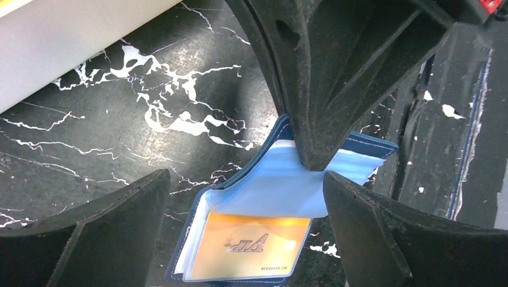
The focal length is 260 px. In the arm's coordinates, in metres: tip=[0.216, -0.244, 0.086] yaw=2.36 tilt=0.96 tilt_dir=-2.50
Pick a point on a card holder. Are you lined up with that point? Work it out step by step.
Card holder: pixel (270, 194)
Where the gripper would land if lowered straight down: (245, 176)
Error right in the image ~ 0.014 m
Error up in the image ~ -0.010 m
Image right, in the arm's axes = (cos(yaw), sin(yaw)) = (cos(2.36), sin(2.36)) = (-0.710, 0.704)
Image up, in the arm's axes = (-sin(yaw), cos(yaw)) = (-0.704, -0.710)
Move = error right * image right + error up * image up = 0.014 * (-0.710, 0.704) + (-0.010) * (-0.704, -0.710) = (-0.003, 0.017) m
Goal = tip + move = (0.216, -0.244) + (-0.003, 0.017) = (0.213, -0.227) m
Distance to move = sqrt((-0.003)**2 + 0.017**2) = 0.017 m
Lined up (within 0.02 m)? 0.017 < 0.02, so yes
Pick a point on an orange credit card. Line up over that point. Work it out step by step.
Orange credit card: pixel (249, 248)
Where the gripper would land if lowered straight down: (245, 176)
Error right in the image ~ 0.012 m
Error up in the image ~ -0.053 m
Image right, in the arm's axes = (cos(yaw), sin(yaw)) = (cos(2.36), sin(2.36)) = (-0.710, 0.704)
Image up, in the arm's axes = (-sin(yaw), cos(yaw)) = (-0.704, -0.710)
Move = error right * image right + error up * image up = 0.012 * (-0.710, 0.704) + (-0.053) * (-0.704, -0.710) = (0.029, 0.046) m
Goal = tip + move = (0.216, -0.244) + (0.029, 0.046) = (0.245, -0.198) m
Distance to move = sqrt(0.029**2 + 0.046**2) = 0.054 m
Lined up to begin with (within 0.02 m)? 0.054 >= 0.02, so no
